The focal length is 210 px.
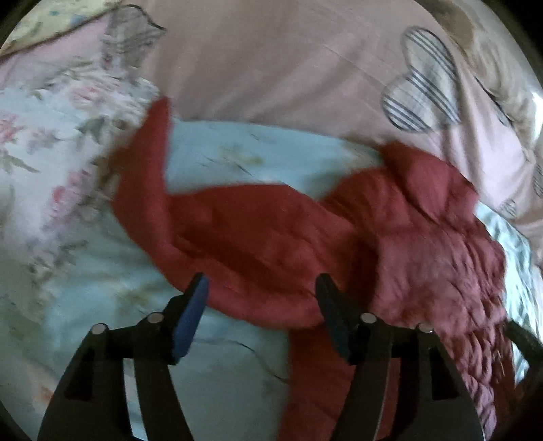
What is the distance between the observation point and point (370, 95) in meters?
0.245

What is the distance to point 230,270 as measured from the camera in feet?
0.595

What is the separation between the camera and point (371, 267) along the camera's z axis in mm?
181

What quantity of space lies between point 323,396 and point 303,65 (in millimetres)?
395

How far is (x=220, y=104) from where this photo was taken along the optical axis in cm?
30.6

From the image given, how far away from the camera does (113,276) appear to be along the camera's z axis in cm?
19.5

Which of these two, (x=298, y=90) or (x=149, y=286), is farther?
(x=298, y=90)

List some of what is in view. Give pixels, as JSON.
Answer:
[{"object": "floral pillow", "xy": [51, 136]}]

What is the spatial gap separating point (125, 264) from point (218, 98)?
11.21 inches

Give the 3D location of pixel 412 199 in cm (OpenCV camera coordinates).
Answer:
(22.9, -3.4, 25.9)

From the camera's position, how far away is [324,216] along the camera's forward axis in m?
0.211

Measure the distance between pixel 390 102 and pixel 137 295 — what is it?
0.433m

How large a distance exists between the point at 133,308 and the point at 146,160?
15.6 cm

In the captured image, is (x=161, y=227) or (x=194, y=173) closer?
(x=161, y=227)

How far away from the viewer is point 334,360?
0.518 feet

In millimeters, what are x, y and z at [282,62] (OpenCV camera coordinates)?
(28, -230, 236)

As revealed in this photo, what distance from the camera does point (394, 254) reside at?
0.181 metres
